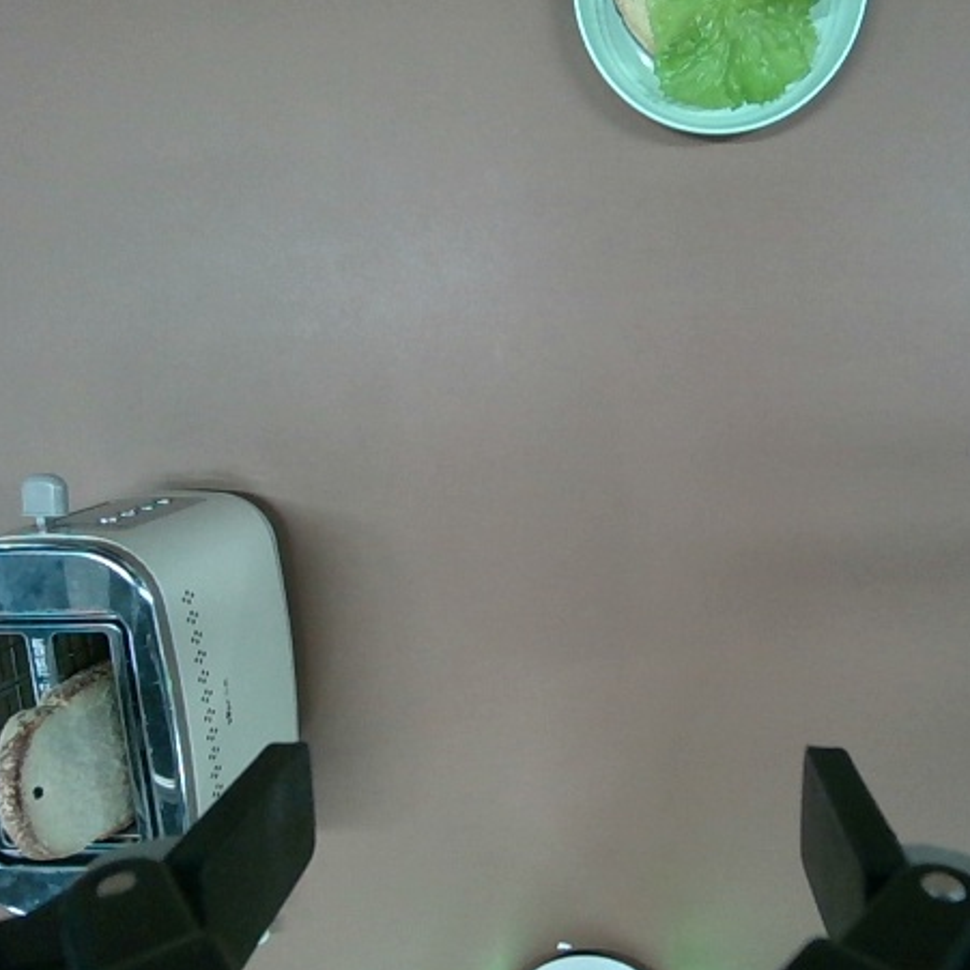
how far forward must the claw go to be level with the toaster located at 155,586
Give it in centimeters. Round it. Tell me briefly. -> The toaster is 33 cm ahead.
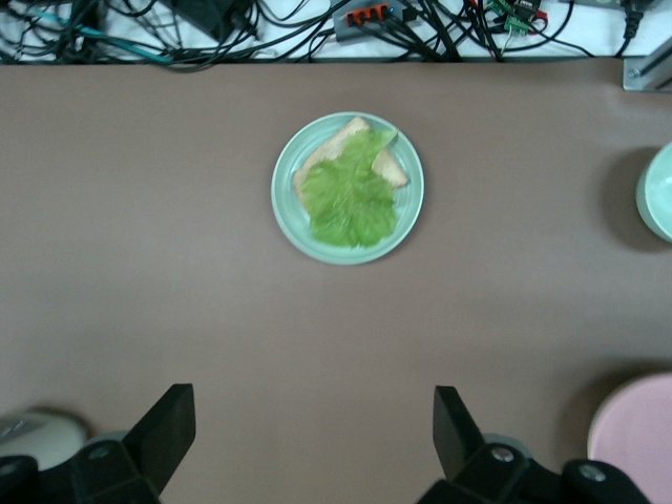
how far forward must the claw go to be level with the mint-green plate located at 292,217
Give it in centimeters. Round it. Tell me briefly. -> The mint-green plate located at 292,217 is 38 cm ahead.
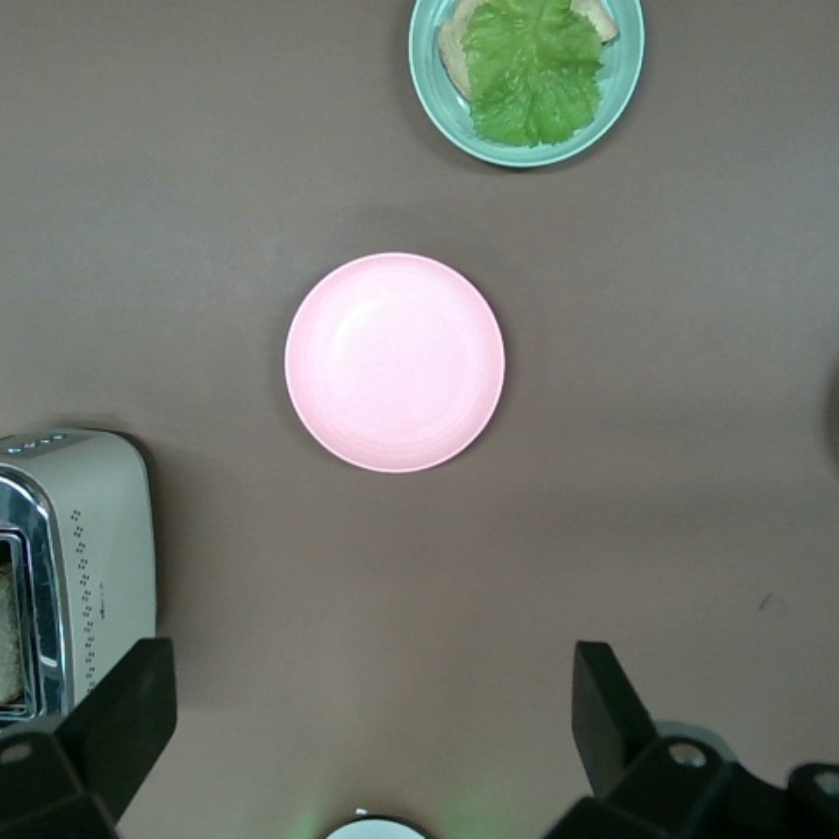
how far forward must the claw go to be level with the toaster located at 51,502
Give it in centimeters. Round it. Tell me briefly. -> The toaster is 33 cm ahead.
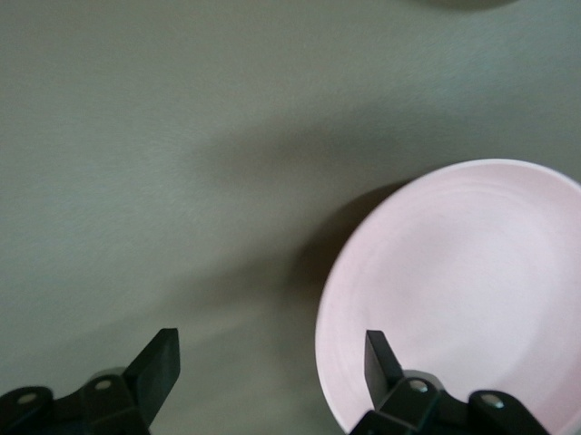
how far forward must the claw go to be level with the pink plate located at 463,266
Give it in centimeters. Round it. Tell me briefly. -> The pink plate is 6 cm ahead.
